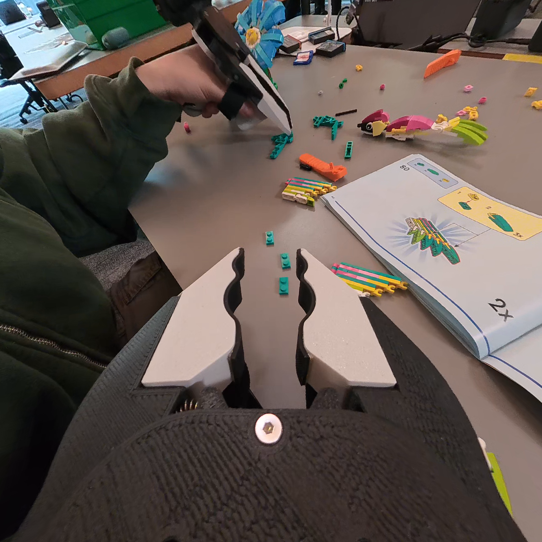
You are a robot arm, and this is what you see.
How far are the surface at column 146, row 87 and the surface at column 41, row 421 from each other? 0.343 m
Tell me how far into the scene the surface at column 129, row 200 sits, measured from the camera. 0.329 m
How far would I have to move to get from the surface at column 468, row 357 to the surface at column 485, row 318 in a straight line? 0.028 m
